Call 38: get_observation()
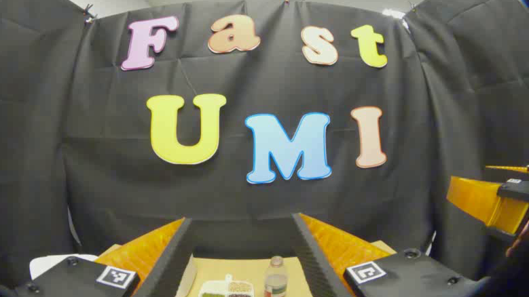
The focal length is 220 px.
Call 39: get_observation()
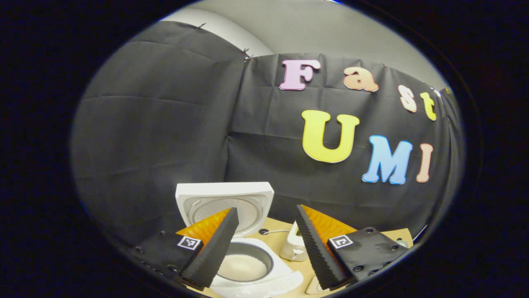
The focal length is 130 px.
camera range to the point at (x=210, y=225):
0.098 m
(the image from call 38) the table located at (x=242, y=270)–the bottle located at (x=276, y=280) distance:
0.312 m
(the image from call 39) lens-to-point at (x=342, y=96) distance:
0.664 m
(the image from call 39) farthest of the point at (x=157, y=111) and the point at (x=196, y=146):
the point at (x=196, y=146)
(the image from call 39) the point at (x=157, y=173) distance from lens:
0.528 m
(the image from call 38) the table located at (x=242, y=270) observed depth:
0.724 m
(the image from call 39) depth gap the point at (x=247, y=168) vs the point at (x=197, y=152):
0.164 m
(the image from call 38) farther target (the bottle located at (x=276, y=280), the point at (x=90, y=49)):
the point at (x=90, y=49)
